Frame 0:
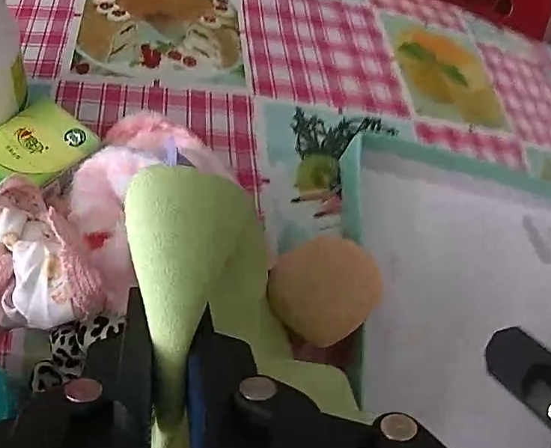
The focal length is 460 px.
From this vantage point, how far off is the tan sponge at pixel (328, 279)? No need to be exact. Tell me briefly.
The camera is 8 inches from the tan sponge at pixel (328, 279).
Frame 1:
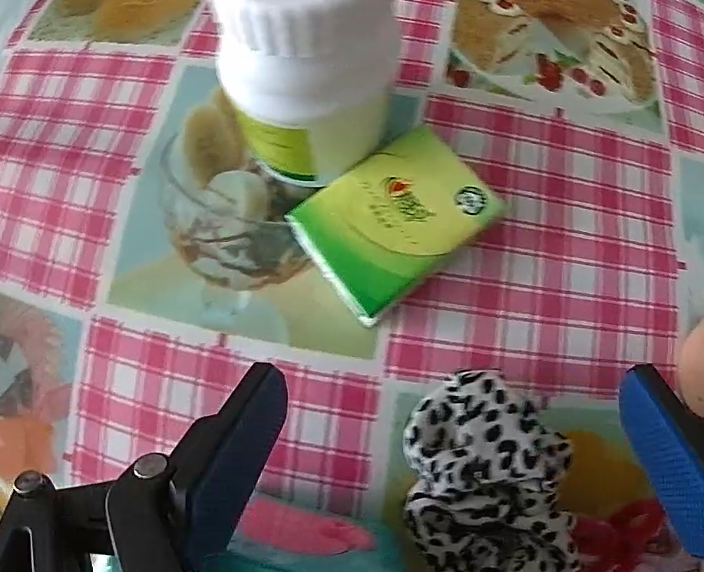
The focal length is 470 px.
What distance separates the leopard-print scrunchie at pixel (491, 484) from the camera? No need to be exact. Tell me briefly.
5 inches from the camera.
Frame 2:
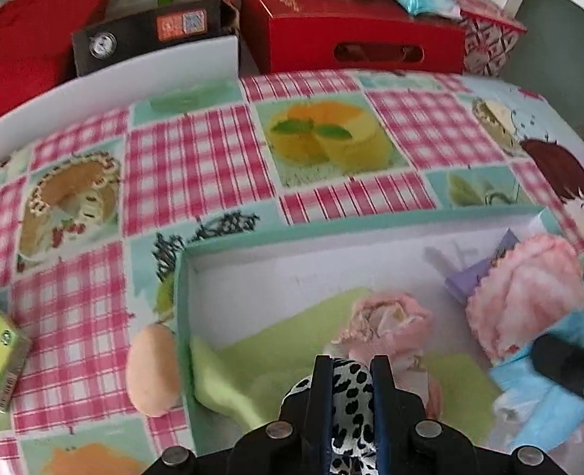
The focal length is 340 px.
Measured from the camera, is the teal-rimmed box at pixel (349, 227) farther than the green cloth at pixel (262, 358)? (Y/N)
Y.
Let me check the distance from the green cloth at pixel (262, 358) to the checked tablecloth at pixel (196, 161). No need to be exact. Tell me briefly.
roughly 7 inches
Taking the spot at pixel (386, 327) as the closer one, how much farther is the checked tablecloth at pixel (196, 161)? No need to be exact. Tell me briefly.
That's about 4 inches.
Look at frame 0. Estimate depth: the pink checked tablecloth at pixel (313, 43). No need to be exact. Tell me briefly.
Estimated at 13 inches.
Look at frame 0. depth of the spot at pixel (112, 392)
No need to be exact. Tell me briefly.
Estimated at 3 inches.
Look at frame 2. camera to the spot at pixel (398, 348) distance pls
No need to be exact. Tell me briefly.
Roughly 6 inches from the viewpoint.
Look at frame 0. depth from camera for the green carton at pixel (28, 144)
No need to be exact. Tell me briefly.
Around 8 inches.
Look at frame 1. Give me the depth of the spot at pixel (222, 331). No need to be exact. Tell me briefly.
Approximately 7 inches.
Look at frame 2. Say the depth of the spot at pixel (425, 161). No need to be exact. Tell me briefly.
It's roughly 11 inches from the lens.
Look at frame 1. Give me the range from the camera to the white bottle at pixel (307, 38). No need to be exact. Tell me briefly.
Approximately 4 inches.
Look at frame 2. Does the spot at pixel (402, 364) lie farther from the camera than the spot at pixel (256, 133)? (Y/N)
N.
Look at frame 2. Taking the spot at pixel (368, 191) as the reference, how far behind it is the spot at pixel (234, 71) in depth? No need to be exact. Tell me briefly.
Approximately 5 inches.
